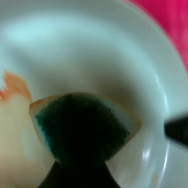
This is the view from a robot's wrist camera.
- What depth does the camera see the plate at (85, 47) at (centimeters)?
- 10.6 centimeters
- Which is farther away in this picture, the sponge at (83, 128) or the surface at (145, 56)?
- The surface at (145, 56)
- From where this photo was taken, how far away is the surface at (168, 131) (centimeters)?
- 14.1 centimeters
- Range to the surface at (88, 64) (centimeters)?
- 11.0 centimeters
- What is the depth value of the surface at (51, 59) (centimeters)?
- 9.9 centimeters
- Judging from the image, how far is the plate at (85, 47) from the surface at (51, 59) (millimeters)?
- 23 millimeters
